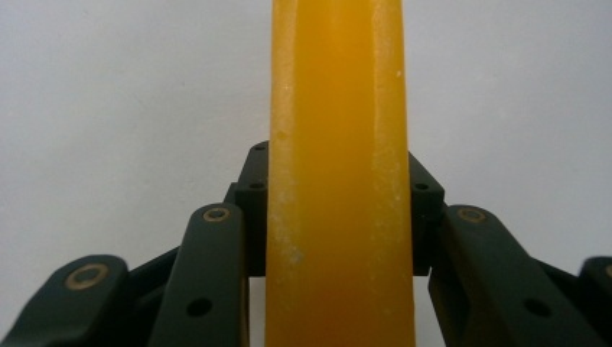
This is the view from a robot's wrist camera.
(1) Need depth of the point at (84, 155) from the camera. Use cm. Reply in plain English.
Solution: Approximately 13.3 centimetres.
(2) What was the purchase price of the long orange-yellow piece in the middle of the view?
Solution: The price of the orange-yellow piece cannot be determined from a photo.
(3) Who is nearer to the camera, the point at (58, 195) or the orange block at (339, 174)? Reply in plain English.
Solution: Going with the orange block at (339, 174).
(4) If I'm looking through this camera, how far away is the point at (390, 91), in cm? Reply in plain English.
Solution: The camera is 7.6 centimetres from the point at (390, 91).
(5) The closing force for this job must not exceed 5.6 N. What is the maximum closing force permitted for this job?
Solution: The maximum permitted closing force is 5.6 N.
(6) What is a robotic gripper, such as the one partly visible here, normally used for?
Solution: It is normally used for grasping and holding objects so that they can be moved.
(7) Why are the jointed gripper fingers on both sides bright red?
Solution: They are black, not red.
